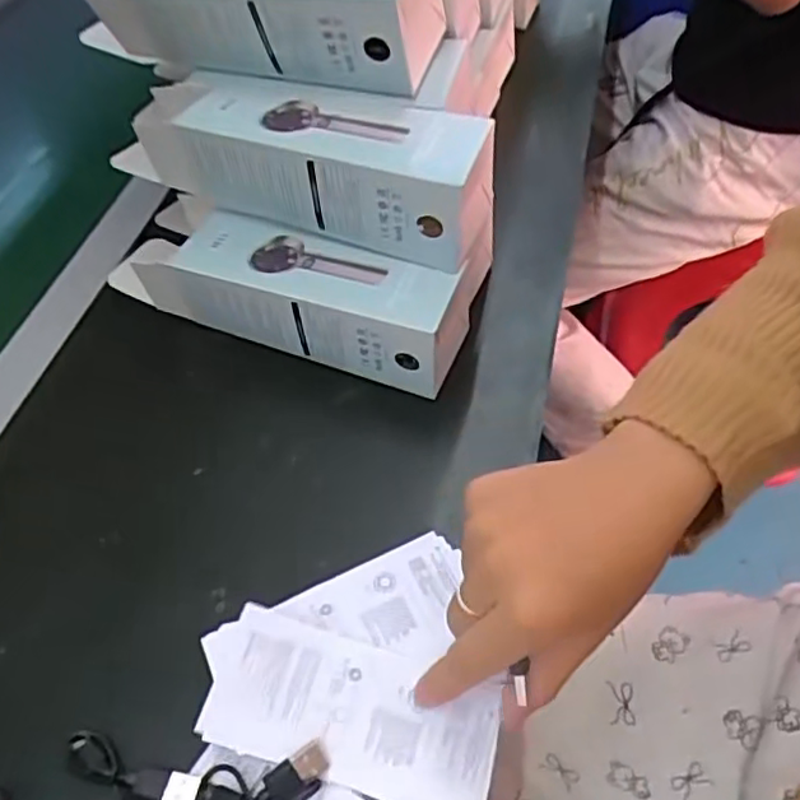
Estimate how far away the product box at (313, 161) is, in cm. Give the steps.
Edge pixels: (132, 123), (487, 199)
Actual size ≈ 20.7 cm
Size in pixels = √((487 − 132)² + (199 − 123)²) = 363 px
Focal length ≈ 740 px
Depth = focal length × actual size ÷ size in pixels = 740 × 20.7 ÷ 363 = 42.2 cm
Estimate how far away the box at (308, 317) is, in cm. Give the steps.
Edge pixels: (145, 243), (461, 345)
Actual size ≈ 20.0 cm
Size in pixels = √((461 − 145)² + (345 − 243)²) = 332 px
Depth = focal length × actual size ÷ size in pixels = 740 × 20.0 ÷ 332 = 44.6 cm
